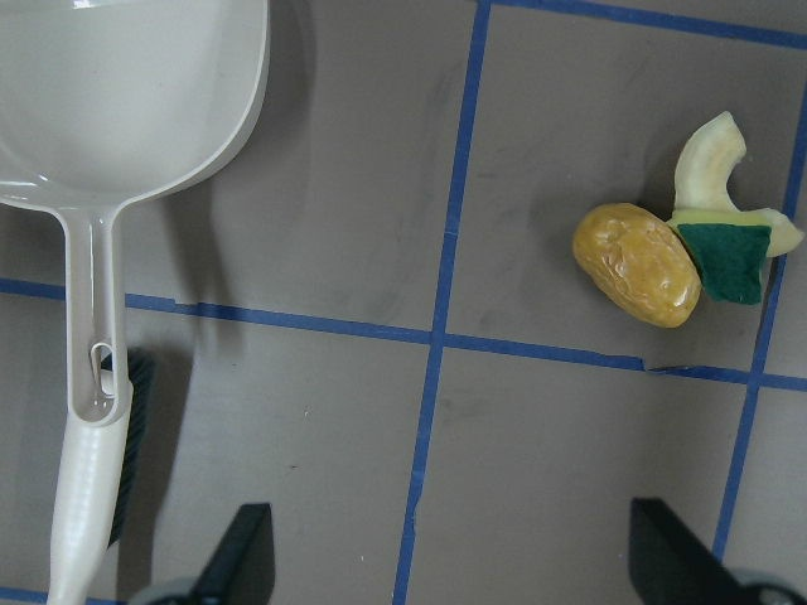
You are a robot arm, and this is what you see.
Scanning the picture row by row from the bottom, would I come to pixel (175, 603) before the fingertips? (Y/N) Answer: Y.
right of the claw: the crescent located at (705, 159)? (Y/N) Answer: Y
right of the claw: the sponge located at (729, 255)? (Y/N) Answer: Y
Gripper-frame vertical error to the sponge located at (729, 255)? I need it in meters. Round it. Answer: It's 0.07 m up in the gripper's frame.
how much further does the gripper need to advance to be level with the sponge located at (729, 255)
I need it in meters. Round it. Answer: 0.21 m along the approach axis.
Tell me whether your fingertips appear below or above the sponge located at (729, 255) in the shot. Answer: The fingertips appear below the sponge located at (729, 255) in the shot.
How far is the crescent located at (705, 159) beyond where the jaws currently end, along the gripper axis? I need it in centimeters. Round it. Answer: 24 cm.
